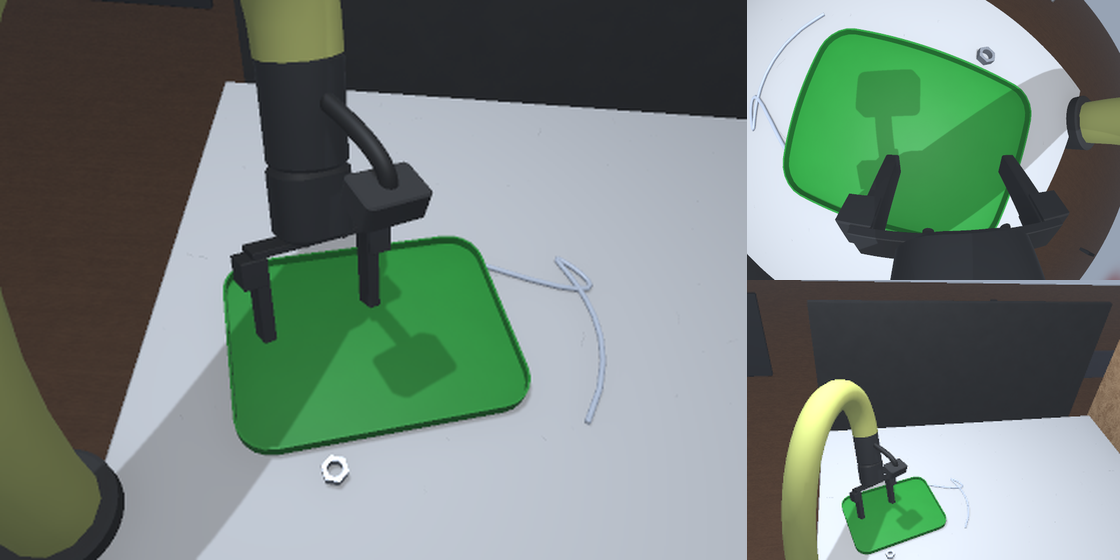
the tray near (911, 120) distance from lens - 16.2 centimetres
distance from the nut near (987, 53) to the tray near (911, 120) - 12.1 centimetres
more distant of the spot at pixel (1061, 233) / the spot at pixel (970, 1) - the spot at pixel (1061, 233)
distance camera to the nut near (987, 53) - 17.3 centimetres
distance from the spot at pixel (972, 123) to the spot at pixel (967, 135) - 1.4 centimetres
true distance the spot at pixel (837, 50) to the spot at pixel (970, 1) - 18.9 centimetres
nearest pick (the spot at pixel (837, 50), the spot at pixel (1093, 173)) - the spot at pixel (837, 50)
the spot at pixel (972, 123) depth - 17.1 centimetres
